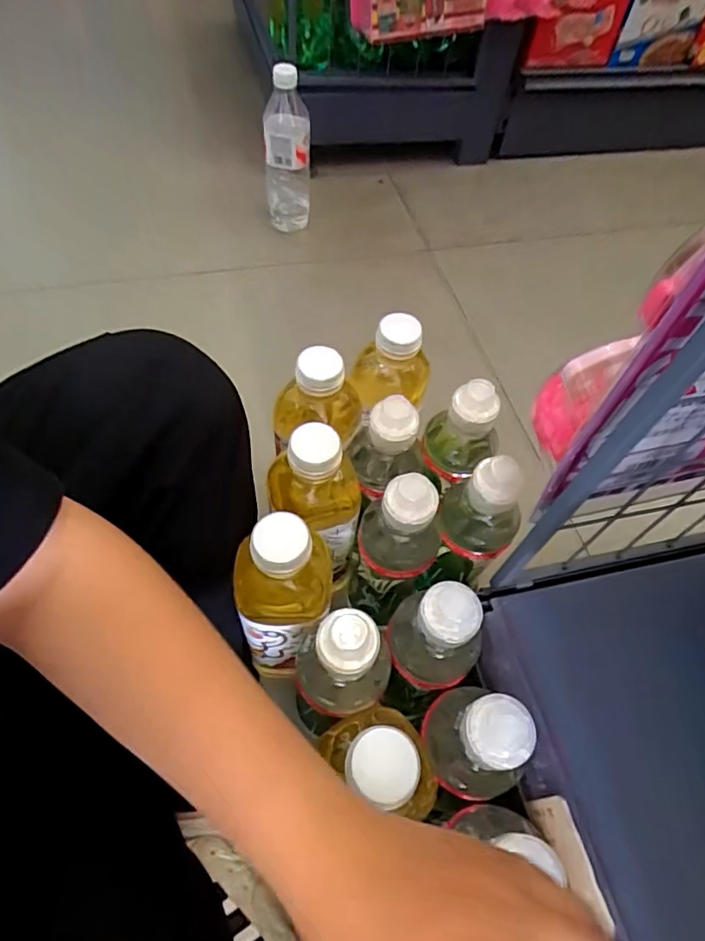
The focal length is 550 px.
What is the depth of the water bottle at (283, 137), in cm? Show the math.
Endpoints: (283, 62), (293, 232)
Actual size ≈ 26.1 cm
Apparent size = √((293 - 283)² + (232 - 62)²) = 170 px
Depth = focal length × actual size / apparent size = 550 × 26.1 / 170 = 84.4 cm
